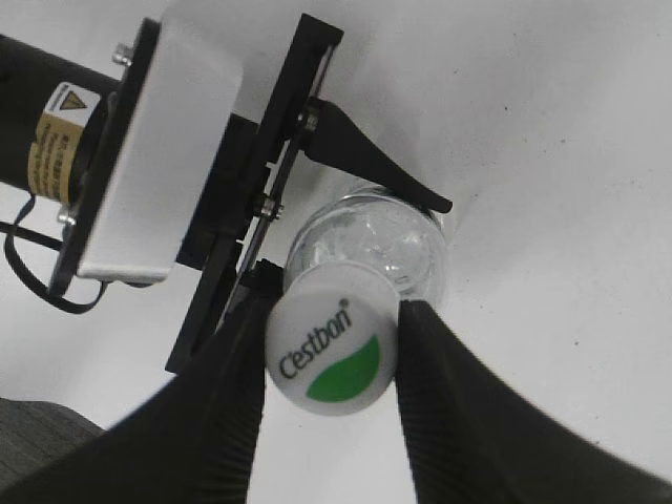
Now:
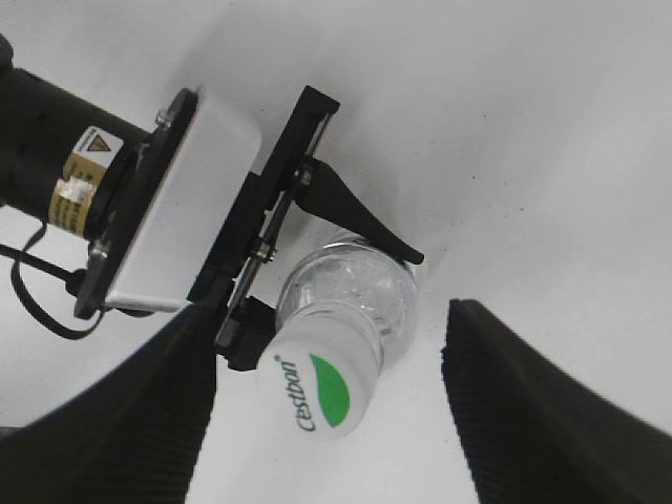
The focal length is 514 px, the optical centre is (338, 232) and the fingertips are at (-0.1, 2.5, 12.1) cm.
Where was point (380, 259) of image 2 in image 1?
[402, 211]
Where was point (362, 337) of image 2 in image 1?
[380, 298]
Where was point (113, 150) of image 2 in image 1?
[90, 107]
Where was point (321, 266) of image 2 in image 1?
[335, 221]
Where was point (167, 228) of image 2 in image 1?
[139, 185]
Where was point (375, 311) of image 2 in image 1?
[400, 270]
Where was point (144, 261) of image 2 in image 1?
[118, 226]
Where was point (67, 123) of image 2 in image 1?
[35, 81]
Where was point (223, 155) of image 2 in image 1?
[196, 97]
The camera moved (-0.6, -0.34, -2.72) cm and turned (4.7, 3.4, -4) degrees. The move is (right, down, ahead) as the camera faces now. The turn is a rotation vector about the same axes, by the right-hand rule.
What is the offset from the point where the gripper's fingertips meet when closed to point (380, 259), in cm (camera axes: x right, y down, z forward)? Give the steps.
Match in image 1: (402, 211)
Lens distortion: small
Corrected for the turn = (402, 211) rotated by (-4.7, -3.4, 4) degrees = (371, 257)
Parallax in x = 371 − 380 = -9 px, too small to triangulate
Depth ≈ 20.9 cm
Right of the camera = (x − centre x) × depth ÷ focal length = (380 − 338) × 20.9 ÷ 514 = 1.7 cm
Down from the camera = (y − centre y) × depth ÷ focal length = (259 − 232) × 20.9 ÷ 514 = 1.1 cm
From the fingertips = (right, down, depth) − fingertips = (1.7, 1.1, 20.9) − (-0.1, 2.5, 12.1) = (1.8, -1.4, 8.8) cm
If I closed now, would that point be between the fingertips? no
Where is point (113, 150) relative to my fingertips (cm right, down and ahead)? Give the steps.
Match in image 1: (90, 107)
Lens distortion: small
Corrected for the turn = (90, 107) rotated by (-4.7, -3.4, 4) degrees = (64, 130)
Parallax in x = 64 − 113 = -49 px
Pixels from centre = 64 − 338 = -274 px
Depth = (focal length × move right − pixels from centre × move ahead) ÷ parallax = (514 × (-0.6) − (-274) × (-2.72)) ÷ (-49) = (-308.4 − 745.28) ÷ (-49) = -1053.68 ÷ (-49) = 21.5 cm
Right of the camera = (x − centre x) × depth ÷ focal length = (113 − 338) × 21.5 ÷ 514 = -9.4 cm
Down from the camera = (y − centre y) × depth ÷ focal length = (150 − 232) × 21.5 ÷ 514 = -3.4 cm
From the fingertips = (right, down, depth) − fingertips = (-9.4, -3.4, 21.5) − (-0.1, 2.5, 12.1) = (-9.3, -5.9, 9.4) cm
If I closed now, would that point be between the fingertips? no
